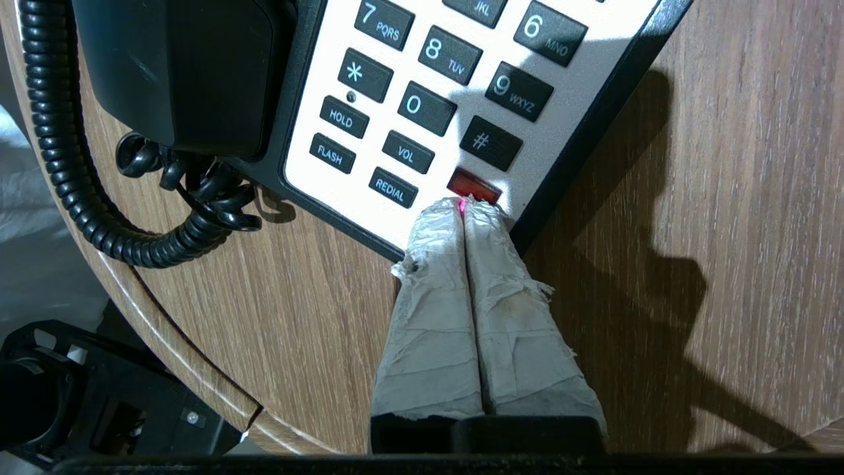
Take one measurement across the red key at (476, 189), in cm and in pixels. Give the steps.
Real size: about 1.4 cm
Edges: (451, 177), (497, 200)
Size in pixels = sqrt((497 - 451)^2 + (200 - 177)^2) = 51 px
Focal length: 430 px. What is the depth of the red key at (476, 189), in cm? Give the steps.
Depth = focal length * real size / size in pixels = 430 * 1.4 / 51 = 11.8 cm
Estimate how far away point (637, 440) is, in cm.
16.9
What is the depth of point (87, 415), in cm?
44.9
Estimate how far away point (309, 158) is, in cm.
13.4
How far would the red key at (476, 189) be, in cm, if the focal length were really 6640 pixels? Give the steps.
Depth = focal length * real size / size in pixels = 6640 * 1.4 / 51 = 182.3 cm
